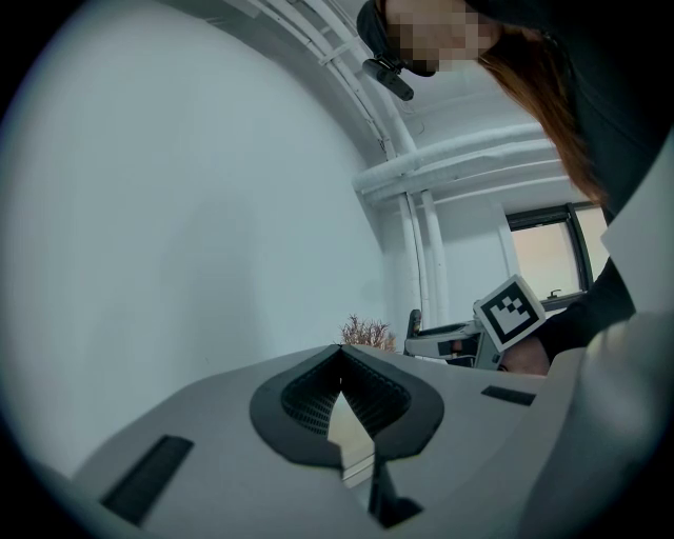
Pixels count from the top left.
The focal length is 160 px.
1. Is the surface at (280, 327) further back in the scene than the surface at (422, 214)? (yes/no)
no
2. Determine whether the surface at (263, 250) is positioned farther from the camera than the surface at (384, 127). (yes/no)
no
3. Depth estimate for the surface at (452, 239), please.
approximately 113.3 cm
4. Can you estimate how far the surface at (384, 127) is from the surface at (280, 327)?
approximately 183.8 cm
5. Tell me if the surface at (363, 197) is nearer to the camera than 300 cm. (yes/no)
yes
6. What is the distance between the camera and the surface at (471, 257)?
approximately 104.0 cm
